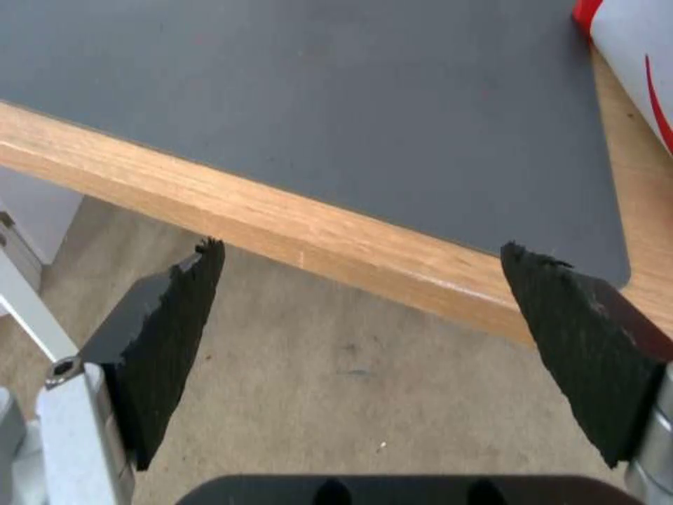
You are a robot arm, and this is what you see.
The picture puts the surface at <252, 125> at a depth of twenty-nine centimetres.
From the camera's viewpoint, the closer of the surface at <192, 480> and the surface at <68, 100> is the surface at <68, 100>.
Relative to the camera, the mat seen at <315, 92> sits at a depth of thirty-two centimetres.
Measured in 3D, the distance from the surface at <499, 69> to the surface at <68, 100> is forty-one centimetres.
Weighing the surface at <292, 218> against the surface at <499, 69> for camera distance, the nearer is the surface at <292, 218>.
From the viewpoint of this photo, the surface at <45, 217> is one hundred eleven centimetres away.
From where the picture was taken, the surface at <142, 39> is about thirty-seven centimetres away.
